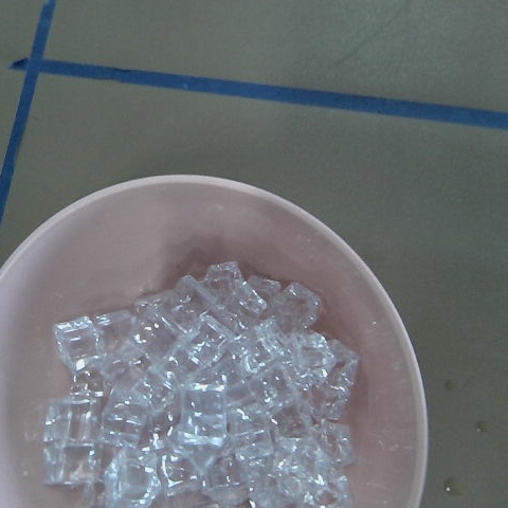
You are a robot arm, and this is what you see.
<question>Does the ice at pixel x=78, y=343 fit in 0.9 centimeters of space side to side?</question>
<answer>No</answer>
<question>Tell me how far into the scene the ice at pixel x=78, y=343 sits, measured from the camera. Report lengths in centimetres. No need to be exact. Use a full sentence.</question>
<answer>Relative to the camera, the ice at pixel x=78, y=343 sits at a depth of 27 centimeters.</answer>
